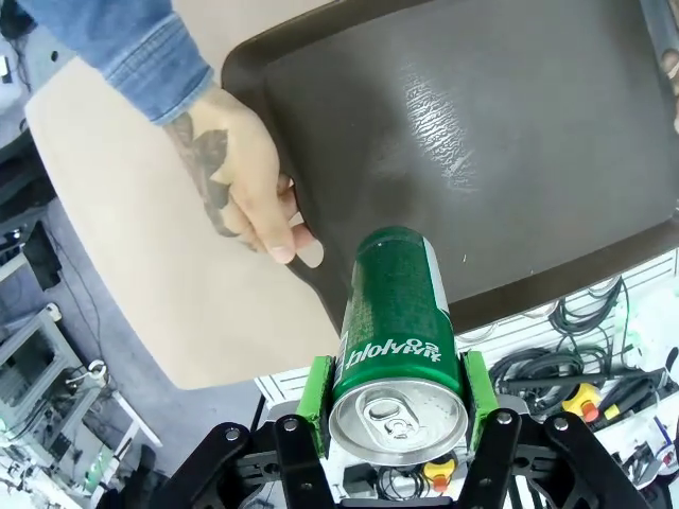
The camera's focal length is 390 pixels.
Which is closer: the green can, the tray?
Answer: The green can
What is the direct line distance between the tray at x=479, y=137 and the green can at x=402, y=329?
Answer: 0.202 m
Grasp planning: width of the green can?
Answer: 0.042 m
